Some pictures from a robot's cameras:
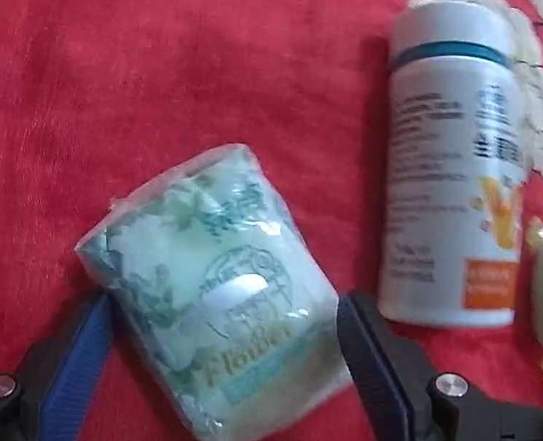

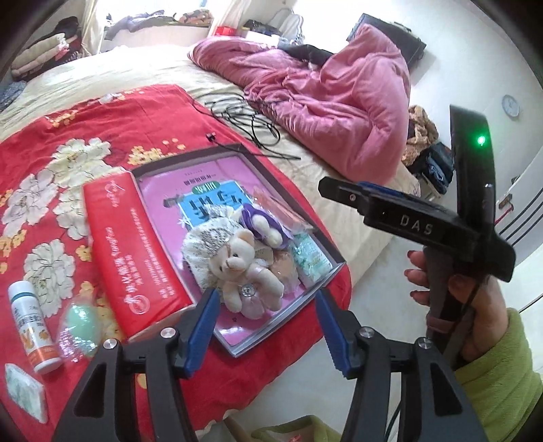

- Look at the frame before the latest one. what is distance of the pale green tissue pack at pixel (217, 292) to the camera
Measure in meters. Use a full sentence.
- From where the picture was taken, the pale green tissue pack at pixel (217, 292) is about 0.108 m away.
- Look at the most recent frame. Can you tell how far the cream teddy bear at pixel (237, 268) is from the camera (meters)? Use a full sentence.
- In camera coordinates, the cream teddy bear at pixel (237, 268) has a depth of 0.187 m.
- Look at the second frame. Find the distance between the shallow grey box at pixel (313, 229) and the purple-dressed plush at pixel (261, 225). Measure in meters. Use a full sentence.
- Going straight from the shallow grey box at pixel (313, 229) to the purple-dressed plush at pixel (261, 225) covers 0.137 m.
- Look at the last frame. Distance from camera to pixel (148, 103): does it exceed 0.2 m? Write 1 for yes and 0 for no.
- 1
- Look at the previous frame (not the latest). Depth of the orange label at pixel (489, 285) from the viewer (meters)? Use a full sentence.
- The camera's distance to the orange label at pixel (489, 285) comes out to 0.125 m.
